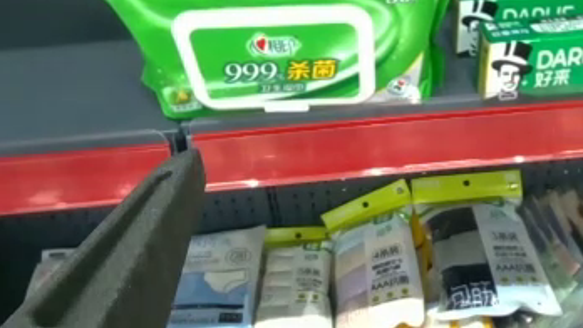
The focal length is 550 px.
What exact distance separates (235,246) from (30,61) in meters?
0.396

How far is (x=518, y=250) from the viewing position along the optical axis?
2.269 feet

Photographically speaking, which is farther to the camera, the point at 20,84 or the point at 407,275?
the point at 407,275

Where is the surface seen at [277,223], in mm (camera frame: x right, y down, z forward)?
(-18, 94, 868)

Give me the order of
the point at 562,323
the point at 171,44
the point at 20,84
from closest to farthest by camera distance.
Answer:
the point at 171,44 < the point at 20,84 < the point at 562,323

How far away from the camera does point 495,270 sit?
669 mm

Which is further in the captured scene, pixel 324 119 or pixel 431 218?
pixel 431 218

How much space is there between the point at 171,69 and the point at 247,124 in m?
0.059

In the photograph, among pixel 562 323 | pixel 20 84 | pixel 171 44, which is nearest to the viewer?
pixel 171 44

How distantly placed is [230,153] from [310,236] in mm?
468

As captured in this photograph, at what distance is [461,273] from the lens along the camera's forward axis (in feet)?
2.202

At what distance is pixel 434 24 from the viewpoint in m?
0.340

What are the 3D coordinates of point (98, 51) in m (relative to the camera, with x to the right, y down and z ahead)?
(-0.158, -0.093, 0.492)

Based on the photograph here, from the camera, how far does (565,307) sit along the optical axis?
67.6 centimetres

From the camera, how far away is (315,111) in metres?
0.373

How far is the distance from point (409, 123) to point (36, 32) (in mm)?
355

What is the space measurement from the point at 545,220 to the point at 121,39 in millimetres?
619

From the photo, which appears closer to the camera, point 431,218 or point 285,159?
point 285,159

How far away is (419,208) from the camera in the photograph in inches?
30.39

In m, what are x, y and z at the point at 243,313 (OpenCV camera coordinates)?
(-0.059, 0.196, 0.727)

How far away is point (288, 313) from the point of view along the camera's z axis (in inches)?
28.31

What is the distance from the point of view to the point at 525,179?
0.813 m

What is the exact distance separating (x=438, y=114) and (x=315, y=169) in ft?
0.305
